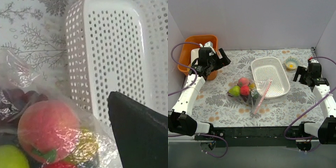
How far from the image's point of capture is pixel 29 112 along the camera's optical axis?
313mm

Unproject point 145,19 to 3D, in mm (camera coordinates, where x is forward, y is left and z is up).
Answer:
(574, -121, 130)

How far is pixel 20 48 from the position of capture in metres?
0.42

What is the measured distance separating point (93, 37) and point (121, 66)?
0.275 feet

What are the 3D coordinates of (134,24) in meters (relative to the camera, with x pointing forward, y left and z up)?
(0.569, -0.097, 0.119)

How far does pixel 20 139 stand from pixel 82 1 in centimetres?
21.1

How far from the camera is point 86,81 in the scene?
408mm

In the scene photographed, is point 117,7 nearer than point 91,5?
No

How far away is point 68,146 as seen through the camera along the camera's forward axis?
312 millimetres

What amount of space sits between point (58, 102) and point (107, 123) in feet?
0.71

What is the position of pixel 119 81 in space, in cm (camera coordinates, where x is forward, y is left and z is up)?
(54.4, -6.5, 0.6)

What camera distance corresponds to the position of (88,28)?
39.0 cm

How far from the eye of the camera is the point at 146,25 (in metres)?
0.58

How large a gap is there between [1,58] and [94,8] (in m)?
0.20

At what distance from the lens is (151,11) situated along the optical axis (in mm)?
560

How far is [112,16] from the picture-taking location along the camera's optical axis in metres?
0.53

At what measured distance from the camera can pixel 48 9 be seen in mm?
450

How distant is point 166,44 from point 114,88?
0.13m

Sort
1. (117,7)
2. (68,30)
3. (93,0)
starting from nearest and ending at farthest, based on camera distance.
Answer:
(68,30)
(93,0)
(117,7)

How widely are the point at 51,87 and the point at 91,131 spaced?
10.5 cm

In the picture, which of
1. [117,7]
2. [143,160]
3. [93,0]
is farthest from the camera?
[117,7]

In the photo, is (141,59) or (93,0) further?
(141,59)
